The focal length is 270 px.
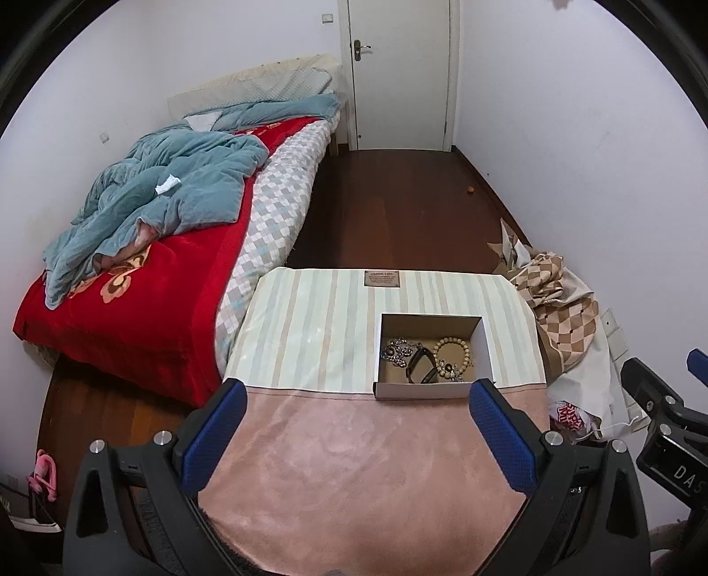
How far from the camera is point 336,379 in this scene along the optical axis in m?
0.444

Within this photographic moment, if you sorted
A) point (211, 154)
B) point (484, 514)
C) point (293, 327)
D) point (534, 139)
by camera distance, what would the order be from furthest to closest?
1. point (534, 139)
2. point (211, 154)
3. point (293, 327)
4. point (484, 514)

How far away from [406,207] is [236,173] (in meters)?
1.075

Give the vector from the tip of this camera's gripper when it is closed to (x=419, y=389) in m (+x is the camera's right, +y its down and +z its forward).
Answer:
(0.093, 0.093, 0.244)

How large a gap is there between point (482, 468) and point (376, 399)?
0.213m

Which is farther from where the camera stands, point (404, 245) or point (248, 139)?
point (404, 245)

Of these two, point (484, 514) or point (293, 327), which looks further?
point (293, 327)

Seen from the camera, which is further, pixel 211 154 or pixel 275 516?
pixel 211 154

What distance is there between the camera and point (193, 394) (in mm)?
578

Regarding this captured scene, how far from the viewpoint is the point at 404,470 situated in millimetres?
343

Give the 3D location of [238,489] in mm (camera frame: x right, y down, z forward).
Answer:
(-184, 295, 322)

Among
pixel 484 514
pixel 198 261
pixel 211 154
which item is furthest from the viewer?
pixel 211 154

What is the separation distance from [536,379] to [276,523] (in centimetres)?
50.4

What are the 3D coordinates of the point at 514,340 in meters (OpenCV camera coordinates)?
(0.312, 0.077, 0.465)

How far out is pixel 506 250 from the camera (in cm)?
95.4

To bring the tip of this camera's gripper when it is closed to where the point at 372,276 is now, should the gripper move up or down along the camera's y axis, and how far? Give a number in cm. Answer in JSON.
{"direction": "up", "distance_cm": 8.8}

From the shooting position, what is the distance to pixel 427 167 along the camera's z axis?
6.287ft

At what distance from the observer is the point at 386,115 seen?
1.913 meters

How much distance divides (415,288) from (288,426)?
1.197 feet

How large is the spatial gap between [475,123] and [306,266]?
162.8cm

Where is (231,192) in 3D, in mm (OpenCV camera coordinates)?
(-364, -316, 689)

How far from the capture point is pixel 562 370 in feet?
2.152

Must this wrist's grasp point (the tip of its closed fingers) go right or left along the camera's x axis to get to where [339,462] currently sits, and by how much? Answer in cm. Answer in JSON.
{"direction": "left", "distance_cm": 2.5}

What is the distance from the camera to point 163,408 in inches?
32.75

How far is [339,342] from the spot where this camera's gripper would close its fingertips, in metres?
0.361

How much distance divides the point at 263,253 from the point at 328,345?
0.307 m

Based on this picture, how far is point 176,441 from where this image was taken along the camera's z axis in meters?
0.065
